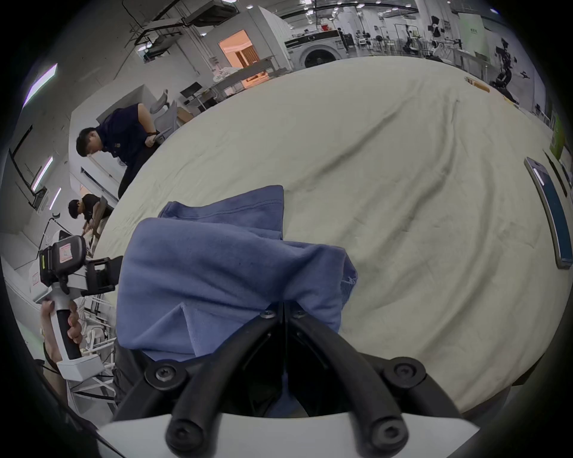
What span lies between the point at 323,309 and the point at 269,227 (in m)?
0.081

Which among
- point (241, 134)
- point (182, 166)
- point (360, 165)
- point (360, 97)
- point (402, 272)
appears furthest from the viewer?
point (182, 166)

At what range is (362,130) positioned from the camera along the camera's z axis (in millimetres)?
170

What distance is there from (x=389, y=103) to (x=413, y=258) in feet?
0.819

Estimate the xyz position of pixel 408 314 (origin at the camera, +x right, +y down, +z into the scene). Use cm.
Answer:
(7.4, 5.2, 7.7)

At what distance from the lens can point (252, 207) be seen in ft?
0.505

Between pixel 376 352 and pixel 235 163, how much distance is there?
0.270 m

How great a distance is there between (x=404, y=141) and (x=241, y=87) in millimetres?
7349

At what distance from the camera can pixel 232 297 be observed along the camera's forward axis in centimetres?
10.4

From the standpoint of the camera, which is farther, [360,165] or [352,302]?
[360,165]

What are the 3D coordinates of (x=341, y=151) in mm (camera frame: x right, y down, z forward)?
(59, -83, 163)

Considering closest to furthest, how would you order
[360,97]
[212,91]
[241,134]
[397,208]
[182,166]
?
[397,208] < [360,97] < [241,134] < [182,166] < [212,91]

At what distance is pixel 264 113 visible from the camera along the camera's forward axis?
0.317m

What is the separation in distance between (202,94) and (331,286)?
22.250 ft

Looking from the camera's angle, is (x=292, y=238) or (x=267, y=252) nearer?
(x=267, y=252)

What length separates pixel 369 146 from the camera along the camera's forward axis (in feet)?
0.502

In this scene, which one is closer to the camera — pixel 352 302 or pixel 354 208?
pixel 352 302

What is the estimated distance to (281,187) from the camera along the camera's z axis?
0.165 metres

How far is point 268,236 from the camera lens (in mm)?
141

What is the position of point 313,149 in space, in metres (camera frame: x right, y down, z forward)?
(0.031, -0.093, 0.182)

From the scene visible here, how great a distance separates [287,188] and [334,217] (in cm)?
5.9

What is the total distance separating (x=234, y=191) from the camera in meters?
0.197

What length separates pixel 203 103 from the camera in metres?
4.237
